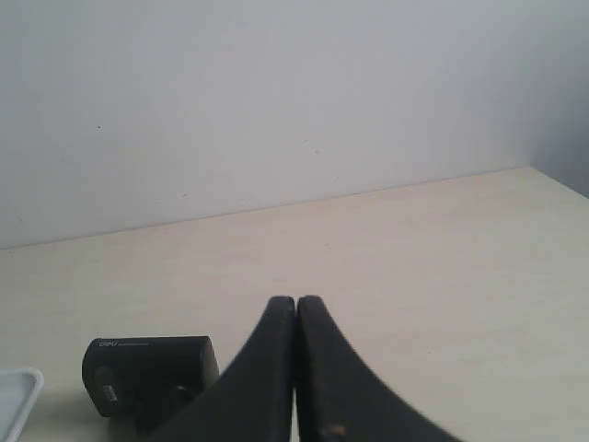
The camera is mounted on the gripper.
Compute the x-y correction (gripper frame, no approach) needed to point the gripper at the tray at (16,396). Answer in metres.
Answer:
Left: 0.247m, down: 0.231m.
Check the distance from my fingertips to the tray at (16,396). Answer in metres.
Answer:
About 0.406m.
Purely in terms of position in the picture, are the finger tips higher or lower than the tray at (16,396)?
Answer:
Higher.
